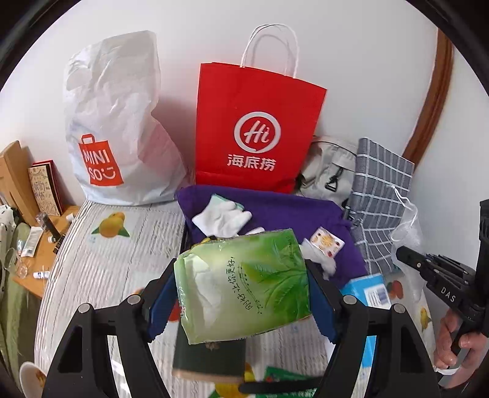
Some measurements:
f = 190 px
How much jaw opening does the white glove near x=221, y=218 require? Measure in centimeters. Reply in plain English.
7.0 centimetres, roughly.
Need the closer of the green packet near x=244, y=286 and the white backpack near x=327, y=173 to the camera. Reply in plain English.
The green packet is closest.
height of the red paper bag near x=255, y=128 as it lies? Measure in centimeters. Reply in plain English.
It's 26.0 centimetres tall.
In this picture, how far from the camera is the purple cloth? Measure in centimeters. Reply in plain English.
Looks like 39.9 centimetres.
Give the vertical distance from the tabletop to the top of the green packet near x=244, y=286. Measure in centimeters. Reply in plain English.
It reaches 20.0 centimetres.
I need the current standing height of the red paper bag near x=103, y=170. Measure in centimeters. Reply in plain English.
It stands 16.5 centimetres high.
